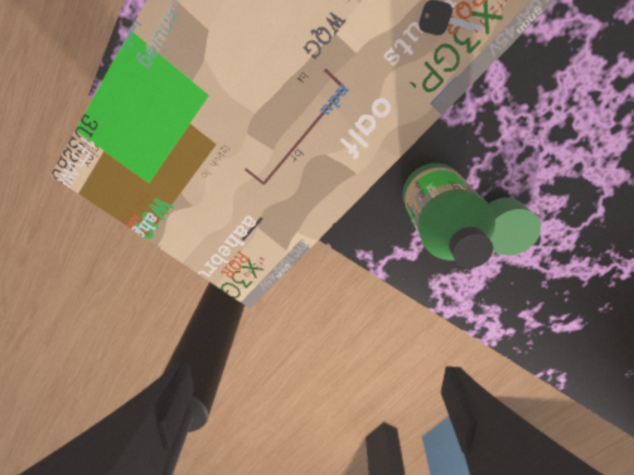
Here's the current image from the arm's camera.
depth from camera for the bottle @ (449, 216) Estimated at 306 mm.
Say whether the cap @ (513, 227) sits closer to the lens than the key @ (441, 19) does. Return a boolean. False
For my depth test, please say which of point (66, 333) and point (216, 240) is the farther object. The more distant is point (66, 333).
